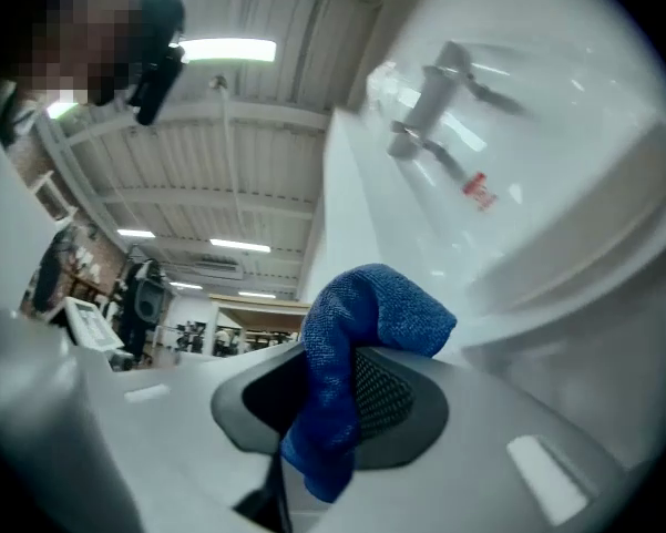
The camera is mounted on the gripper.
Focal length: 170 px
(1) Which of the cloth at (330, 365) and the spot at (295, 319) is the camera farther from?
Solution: the spot at (295, 319)
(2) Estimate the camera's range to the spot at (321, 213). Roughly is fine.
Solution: approximately 255 cm
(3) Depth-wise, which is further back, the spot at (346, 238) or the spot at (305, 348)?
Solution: the spot at (346, 238)
